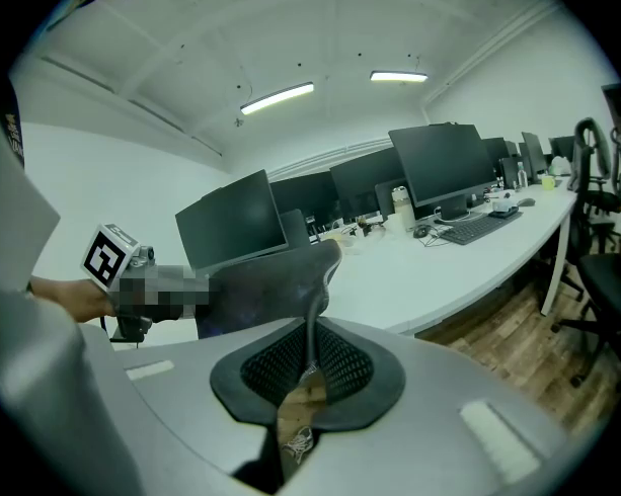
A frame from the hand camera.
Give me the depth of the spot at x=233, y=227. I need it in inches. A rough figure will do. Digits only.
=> 23
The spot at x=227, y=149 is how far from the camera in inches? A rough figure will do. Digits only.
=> 120
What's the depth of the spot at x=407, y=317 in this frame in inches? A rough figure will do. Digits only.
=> 9
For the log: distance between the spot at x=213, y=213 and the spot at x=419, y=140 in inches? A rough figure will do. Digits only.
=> 36
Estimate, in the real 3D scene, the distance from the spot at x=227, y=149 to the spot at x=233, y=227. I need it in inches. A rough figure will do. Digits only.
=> 148
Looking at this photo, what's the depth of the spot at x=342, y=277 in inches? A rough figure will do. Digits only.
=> 18
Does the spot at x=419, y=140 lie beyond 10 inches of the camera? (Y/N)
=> Y
